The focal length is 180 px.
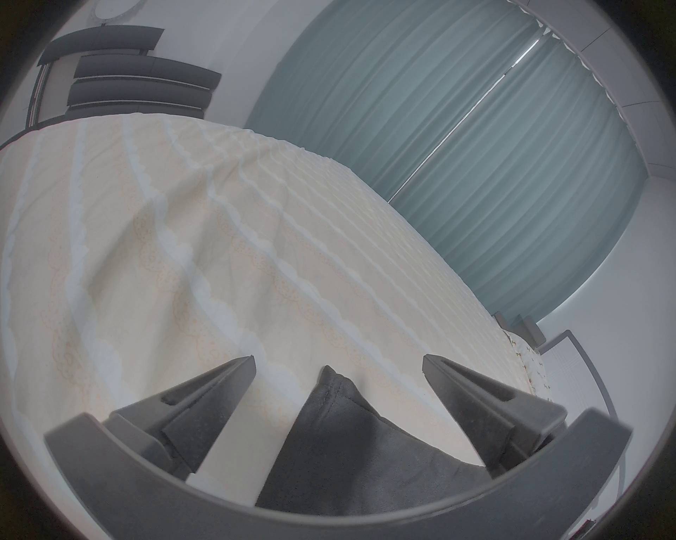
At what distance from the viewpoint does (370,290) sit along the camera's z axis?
239 mm

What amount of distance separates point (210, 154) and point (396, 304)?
0.366 meters

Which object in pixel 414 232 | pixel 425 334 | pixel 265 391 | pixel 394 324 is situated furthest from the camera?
pixel 414 232

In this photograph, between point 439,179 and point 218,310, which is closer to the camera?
point 218,310

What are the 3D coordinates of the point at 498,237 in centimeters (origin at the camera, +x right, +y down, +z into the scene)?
(119.2, -24.0, 107.3)

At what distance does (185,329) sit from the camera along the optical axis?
0.083 m

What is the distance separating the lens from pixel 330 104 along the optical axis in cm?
117.8

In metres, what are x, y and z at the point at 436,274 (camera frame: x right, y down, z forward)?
(0.333, 0.013, 0.568)

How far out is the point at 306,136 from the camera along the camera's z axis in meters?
1.373

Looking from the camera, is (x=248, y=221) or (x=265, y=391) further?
(x=248, y=221)

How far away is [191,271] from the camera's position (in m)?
0.106

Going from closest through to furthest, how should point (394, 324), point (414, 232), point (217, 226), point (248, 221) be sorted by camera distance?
point (217, 226)
point (248, 221)
point (394, 324)
point (414, 232)

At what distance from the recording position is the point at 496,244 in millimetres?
1093

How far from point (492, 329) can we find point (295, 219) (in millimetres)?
982

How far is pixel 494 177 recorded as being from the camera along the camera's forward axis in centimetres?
94.0

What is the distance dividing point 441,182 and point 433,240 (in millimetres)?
431

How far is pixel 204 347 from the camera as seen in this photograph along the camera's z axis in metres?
0.086

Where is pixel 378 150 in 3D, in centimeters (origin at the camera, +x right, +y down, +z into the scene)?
(30.5, -89.9, 120.0)

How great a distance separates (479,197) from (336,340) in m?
1.456

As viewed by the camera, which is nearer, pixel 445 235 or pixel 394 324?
pixel 394 324

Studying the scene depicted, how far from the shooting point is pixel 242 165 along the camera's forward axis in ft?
0.831

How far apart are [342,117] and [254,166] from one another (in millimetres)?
1395

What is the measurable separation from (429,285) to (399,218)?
51.6 cm
